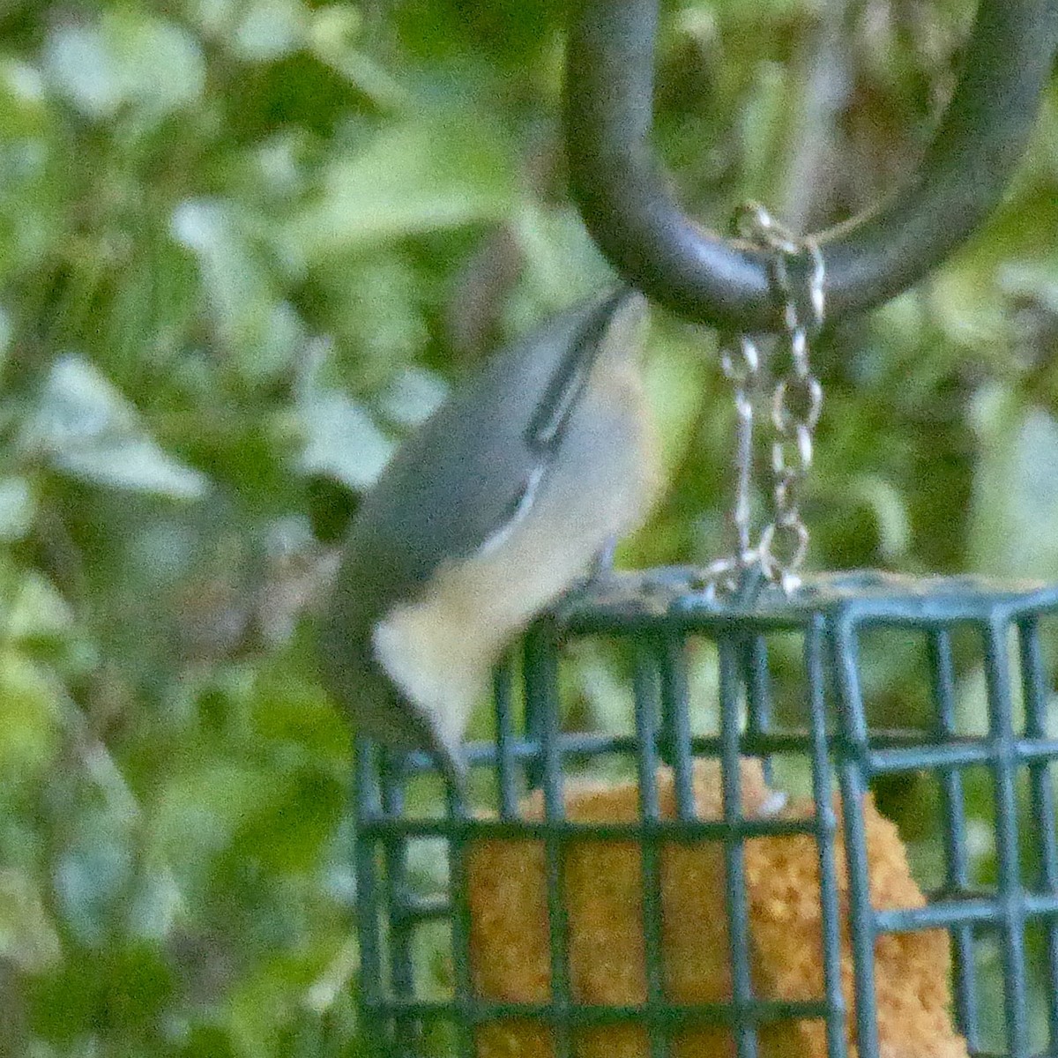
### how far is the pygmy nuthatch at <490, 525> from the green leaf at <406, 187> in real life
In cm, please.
21.8

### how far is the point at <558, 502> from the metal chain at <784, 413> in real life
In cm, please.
5.0

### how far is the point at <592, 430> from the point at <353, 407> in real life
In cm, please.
24.5

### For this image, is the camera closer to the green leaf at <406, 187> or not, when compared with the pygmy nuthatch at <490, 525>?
no

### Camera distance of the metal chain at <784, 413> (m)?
0.641

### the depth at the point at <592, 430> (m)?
0.642

